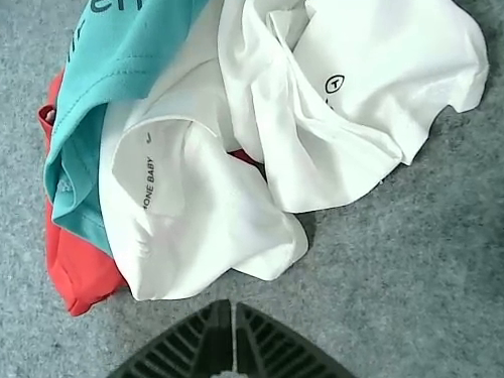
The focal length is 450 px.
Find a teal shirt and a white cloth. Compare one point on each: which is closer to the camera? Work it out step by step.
Teal shirt: at (130, 33), depth: about 18.8 cm
White cloth: at (339, 79), depth: about 23.0 cm
Depths: 18.8 < 23.0
Closer: teal shirt
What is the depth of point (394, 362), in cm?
22.8
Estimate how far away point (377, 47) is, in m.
0.210
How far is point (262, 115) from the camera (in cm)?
22.4
